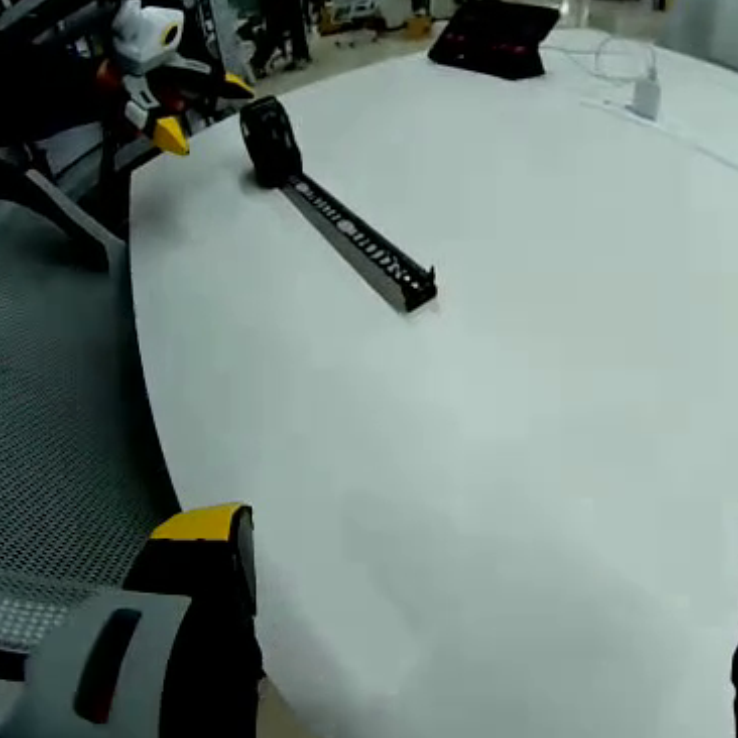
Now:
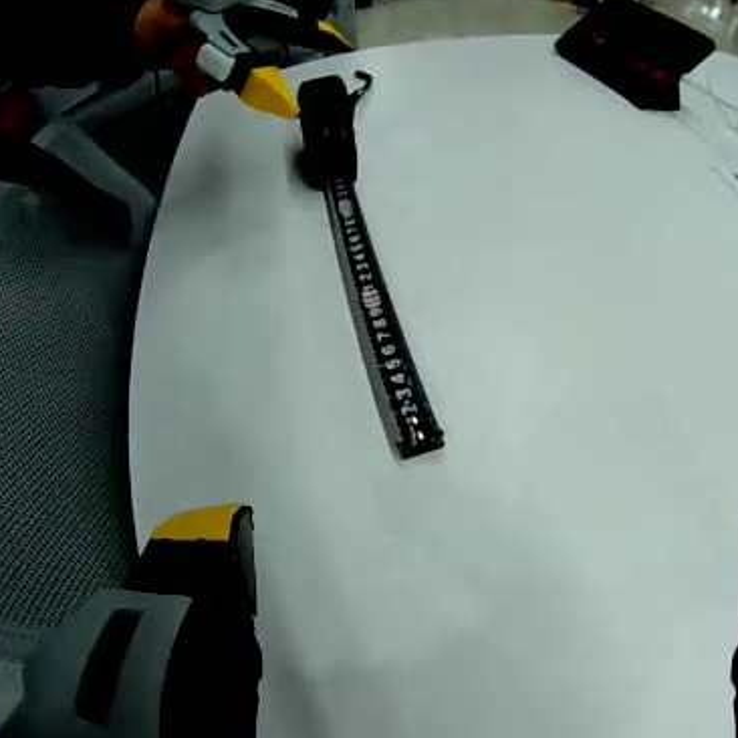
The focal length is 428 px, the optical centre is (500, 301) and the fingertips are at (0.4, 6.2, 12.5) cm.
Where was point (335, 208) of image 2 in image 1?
[295, 191]
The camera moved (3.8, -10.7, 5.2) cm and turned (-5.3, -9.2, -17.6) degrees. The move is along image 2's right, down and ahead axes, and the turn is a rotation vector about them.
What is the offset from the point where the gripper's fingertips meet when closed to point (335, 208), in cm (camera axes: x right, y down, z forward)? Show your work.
Same point in image 1: (295, 191)
Lens distortion: too large to triangulate
Estimated depth: about 30.7 cm
Right of the camera: about -12.7 cm
Down from the camera: about -7.2 cm
From the fingertips = (right, down, depth) - fingertips = (-12.7, -7.2, 30.7) - (0.4, 6.2, 12.5) = (-13.1, -13.4, 18.2) cm
Would the fingertips close on that exact spot? no
